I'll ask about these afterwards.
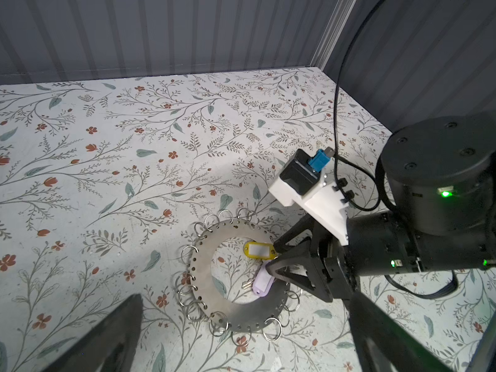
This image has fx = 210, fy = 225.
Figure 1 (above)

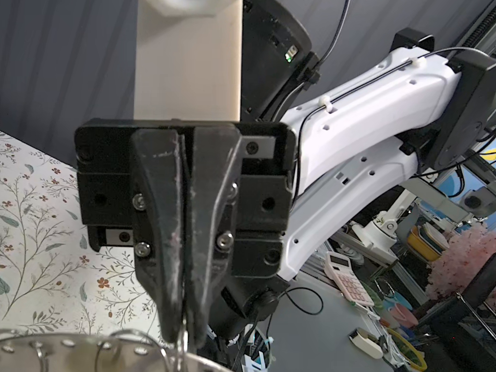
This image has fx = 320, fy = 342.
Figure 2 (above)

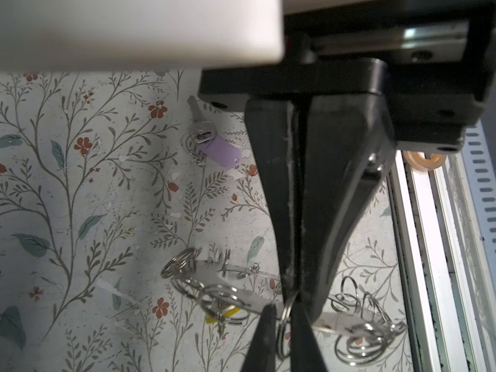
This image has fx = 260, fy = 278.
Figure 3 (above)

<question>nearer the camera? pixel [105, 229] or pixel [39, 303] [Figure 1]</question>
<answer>pixel [39, 303]</answer>
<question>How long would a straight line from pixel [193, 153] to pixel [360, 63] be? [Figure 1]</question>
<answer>about 634 millimetres</answer>
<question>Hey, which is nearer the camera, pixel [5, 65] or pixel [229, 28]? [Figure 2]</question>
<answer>pixel [229, 28]</answer>
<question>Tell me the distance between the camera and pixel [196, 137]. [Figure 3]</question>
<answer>about 278 millimetres</answer>
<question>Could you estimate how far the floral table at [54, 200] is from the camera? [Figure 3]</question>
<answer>about 264 millimetres</answer>
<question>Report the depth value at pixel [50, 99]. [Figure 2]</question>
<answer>about 581 millimetres</answer>
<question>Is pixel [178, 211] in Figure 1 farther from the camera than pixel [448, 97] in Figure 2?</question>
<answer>nope</answer>
